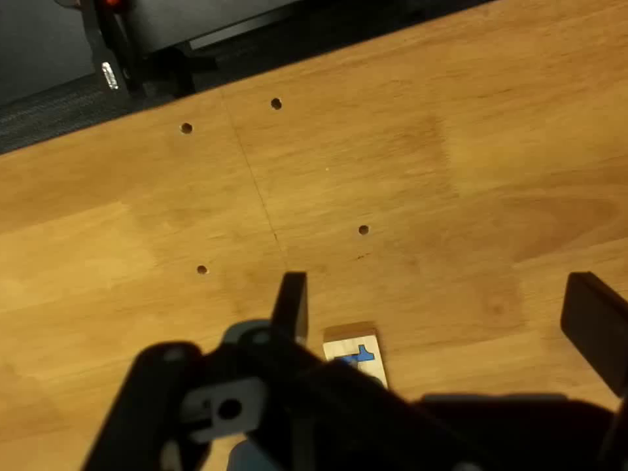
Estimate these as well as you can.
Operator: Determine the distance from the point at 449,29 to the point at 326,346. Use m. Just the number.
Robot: 0.304
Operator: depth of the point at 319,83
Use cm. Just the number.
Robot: 39.2
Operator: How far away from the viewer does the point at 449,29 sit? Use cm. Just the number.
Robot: 36.4
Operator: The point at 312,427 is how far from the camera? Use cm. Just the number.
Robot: 9.2
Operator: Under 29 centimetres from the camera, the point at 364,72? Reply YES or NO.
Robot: NO.
